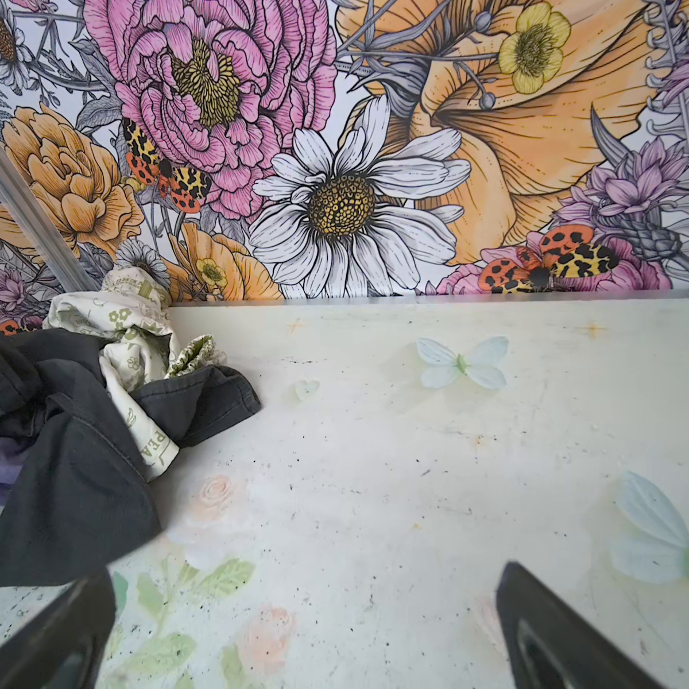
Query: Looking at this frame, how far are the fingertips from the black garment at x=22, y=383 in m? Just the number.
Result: 0.398
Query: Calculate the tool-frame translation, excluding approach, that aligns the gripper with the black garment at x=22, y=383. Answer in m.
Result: left by 0.273 / down by 0.099
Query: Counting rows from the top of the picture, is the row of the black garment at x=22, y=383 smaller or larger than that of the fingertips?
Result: smaller
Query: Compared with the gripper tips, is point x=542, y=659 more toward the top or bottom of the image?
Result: bottom
